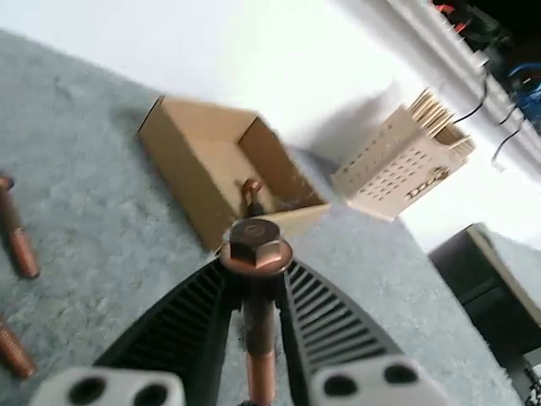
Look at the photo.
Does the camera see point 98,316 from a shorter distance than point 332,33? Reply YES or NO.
YES

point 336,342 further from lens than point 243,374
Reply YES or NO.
NO

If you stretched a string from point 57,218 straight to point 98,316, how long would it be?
That's roughly 7.8 cm.

